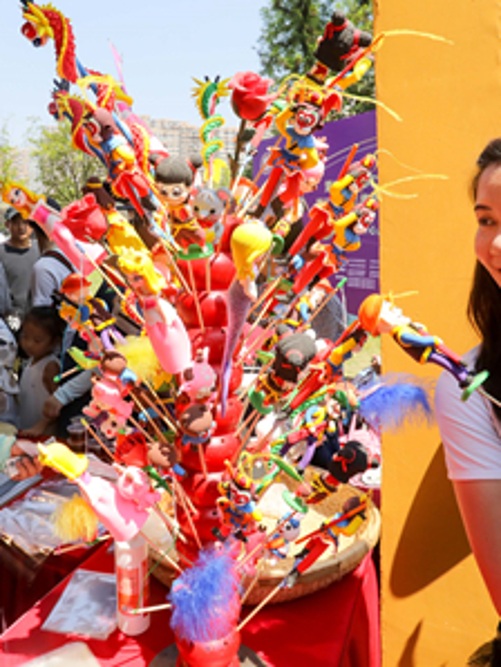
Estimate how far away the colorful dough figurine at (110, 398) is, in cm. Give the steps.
Opposite edges: (122, 354), (103, 431)
Real span ≈ 15.0 cm
Span in the image = √((122 - 103)² + (431 - 354)²) = 79 px
Focal length ≈ 580 px
Depth = focal length · real span / span in the image = 580 · 15.0 / 79 = 110.1 cm
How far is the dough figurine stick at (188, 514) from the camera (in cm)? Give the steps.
Opposite edges: (176, 481), (188, 543)
Real span ≈ 12.6 cm
Span in the image = √((188 - 176)² + (543 - 481)²) = 63 px
Depth = focal length · real span / span in the image = 580 · 12.6 / 63 = 116.0 cm
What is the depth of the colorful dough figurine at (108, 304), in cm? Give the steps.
Opposite edges: (101, 275), (63, 352)
Real span ≈ 17.8 cm
Span in the image = √((101 - 63)² + (352 - 275)²) = 86 px
Depth = focal length · real span / span in the image = 580 · 17.8 / 86 = 120.0 cm
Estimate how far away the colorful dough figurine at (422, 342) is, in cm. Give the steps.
Opposite edges: (362, 302), (479, 390)
Real span ≈ 22.9 cm
Span in the image = √((479 - 362)² + (390 - 302)²) = 146 px
Depth = focal length · real span / span in the image = 580 · 22.9 / 146 = 91.0 cm
